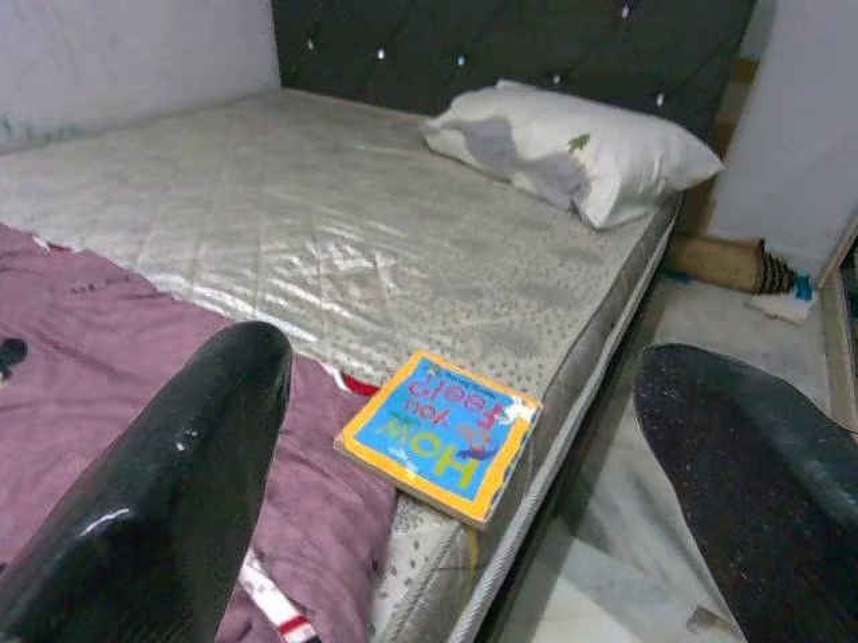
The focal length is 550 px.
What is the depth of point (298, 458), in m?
0.49
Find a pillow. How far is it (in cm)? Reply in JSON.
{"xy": [603, 161], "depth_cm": 108.9}
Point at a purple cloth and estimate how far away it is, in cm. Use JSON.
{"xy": [109, 338], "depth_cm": 68.0}
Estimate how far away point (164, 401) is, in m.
0.07
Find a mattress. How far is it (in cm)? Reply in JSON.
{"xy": [299, 210], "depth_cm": 107.4}
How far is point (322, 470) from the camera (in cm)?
47.6
